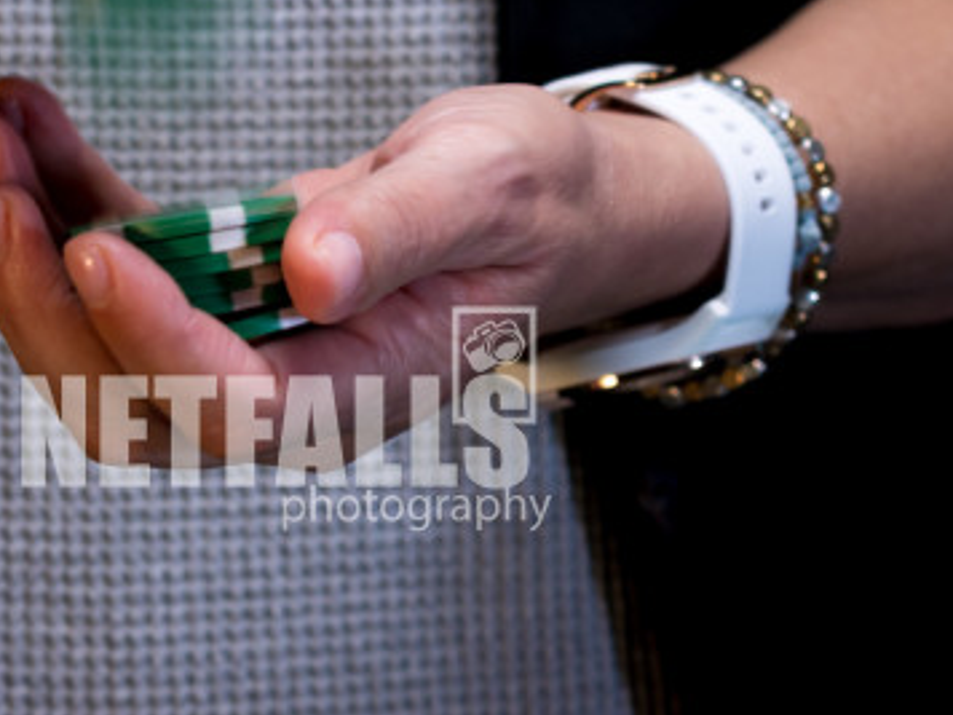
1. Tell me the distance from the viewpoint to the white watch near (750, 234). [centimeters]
82.5 centimeters
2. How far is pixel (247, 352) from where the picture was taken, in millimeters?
735 millimeters
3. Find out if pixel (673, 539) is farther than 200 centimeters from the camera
No
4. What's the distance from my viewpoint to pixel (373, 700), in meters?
0.895 meters
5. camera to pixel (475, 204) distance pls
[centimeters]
73.7 centimeters
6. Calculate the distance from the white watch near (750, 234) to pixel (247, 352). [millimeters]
132 millimeters
